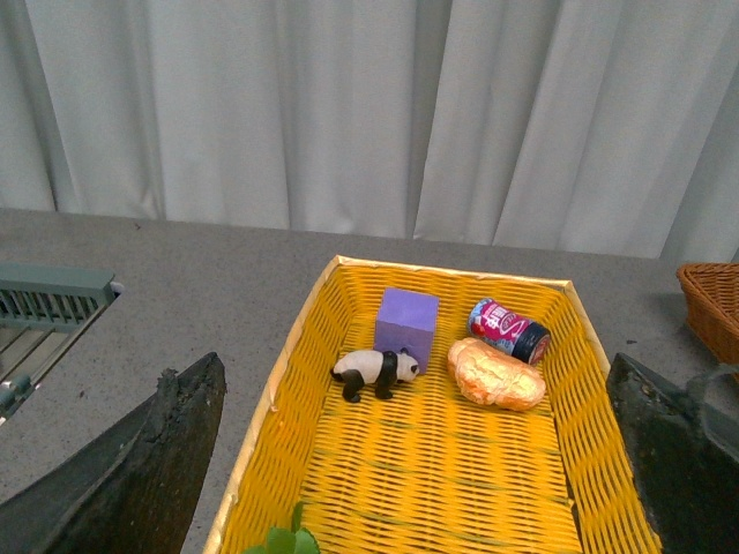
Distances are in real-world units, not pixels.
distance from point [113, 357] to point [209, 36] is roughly forty-two centimetres
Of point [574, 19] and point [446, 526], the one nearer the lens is point [446, 526].
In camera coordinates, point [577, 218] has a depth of seventy-one centimetres.
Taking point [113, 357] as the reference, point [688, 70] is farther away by nine centimetres.
